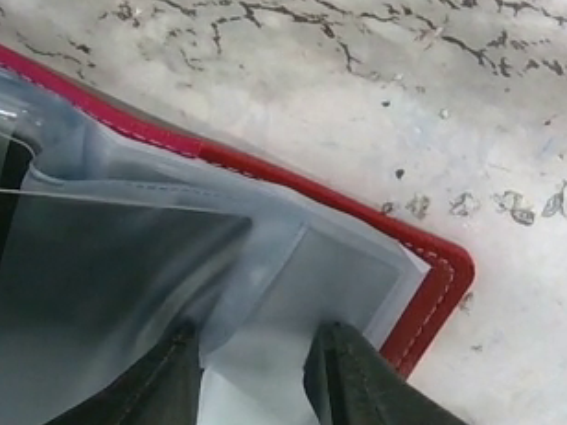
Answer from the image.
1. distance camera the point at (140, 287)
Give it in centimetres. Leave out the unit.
14.1
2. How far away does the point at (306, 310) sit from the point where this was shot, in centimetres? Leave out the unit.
14.6
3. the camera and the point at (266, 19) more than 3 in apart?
Yep
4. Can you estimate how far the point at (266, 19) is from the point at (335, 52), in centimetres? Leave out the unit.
1.3
